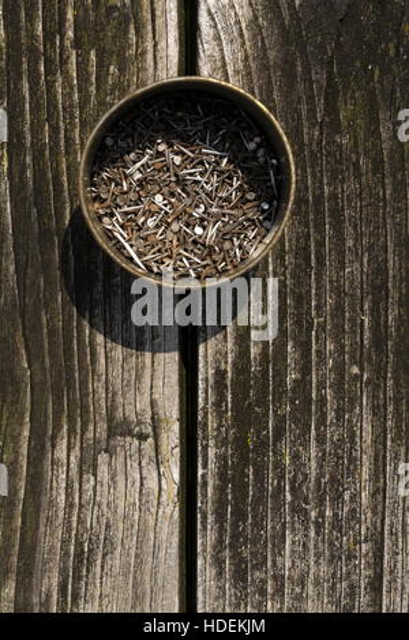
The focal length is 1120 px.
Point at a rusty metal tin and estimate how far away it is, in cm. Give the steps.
Location: (256, 117)
Endpoints: (79, 180), (292, 155)
Size in pixels = √((292 - 79)² + (180 - 155)²) = 214 px
True size ≈ 9.9 cm
Depth = focal length × true size / size in pixels = 1120 × 9.9 / 214 = 51.8 cm
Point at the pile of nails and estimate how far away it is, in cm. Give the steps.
Location: (186, 185)
Endpoints: (98, 150), (273, 222)
Size in pixels = √((273 - 98)² + (222 - 150)²) = 189 px
True size ≈ 9.1 cm
Depth = focal length × true size / size in pixels = 1120 × 9.1 / 189 = 53.9 cm
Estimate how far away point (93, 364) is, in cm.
56.2
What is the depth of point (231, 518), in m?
0.571
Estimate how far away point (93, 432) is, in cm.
56.6
